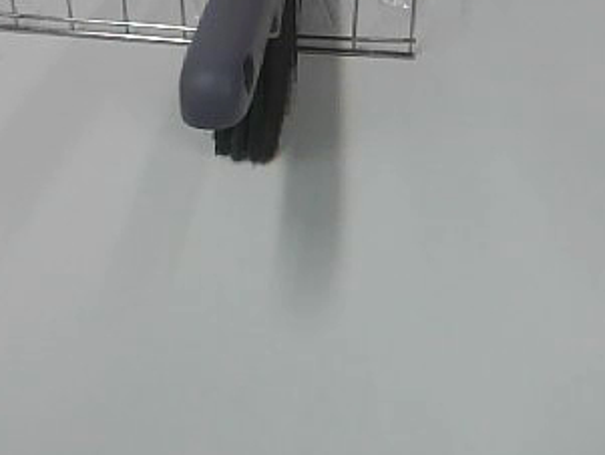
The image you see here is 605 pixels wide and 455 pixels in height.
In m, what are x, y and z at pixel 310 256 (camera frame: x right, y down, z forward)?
(0.004, 0.015, 0.514)

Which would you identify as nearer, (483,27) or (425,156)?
(425,156)

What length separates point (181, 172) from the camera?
0.562 meters

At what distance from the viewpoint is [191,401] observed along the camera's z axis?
0.447 m

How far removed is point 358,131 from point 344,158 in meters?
0.025

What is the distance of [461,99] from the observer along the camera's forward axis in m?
0.614

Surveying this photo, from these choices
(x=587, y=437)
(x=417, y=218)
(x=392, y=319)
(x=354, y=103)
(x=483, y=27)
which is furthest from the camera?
(x=483, y=27)

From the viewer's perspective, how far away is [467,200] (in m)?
0.548

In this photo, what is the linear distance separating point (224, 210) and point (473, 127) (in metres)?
0.161

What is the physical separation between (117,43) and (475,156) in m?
0.244

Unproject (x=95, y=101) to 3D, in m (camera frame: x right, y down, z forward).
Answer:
(-0.124, -0.075, 0.609)

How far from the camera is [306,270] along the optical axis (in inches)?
19.97

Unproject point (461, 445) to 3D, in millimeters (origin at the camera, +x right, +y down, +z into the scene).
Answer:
(69, 95, 431)

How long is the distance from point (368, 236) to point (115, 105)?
184 millimetres

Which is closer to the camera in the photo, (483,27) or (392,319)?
(392,319)

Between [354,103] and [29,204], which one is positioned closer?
[29,204]

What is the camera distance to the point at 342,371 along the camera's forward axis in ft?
1.511

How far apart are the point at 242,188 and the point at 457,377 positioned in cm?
16.7

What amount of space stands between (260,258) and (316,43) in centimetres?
19.9

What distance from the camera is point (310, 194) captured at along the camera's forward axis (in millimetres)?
550

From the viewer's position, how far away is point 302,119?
598 mm

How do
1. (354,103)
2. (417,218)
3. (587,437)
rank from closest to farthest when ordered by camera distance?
(587,437), (417,218), (354,103)

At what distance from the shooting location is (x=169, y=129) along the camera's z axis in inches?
23.23
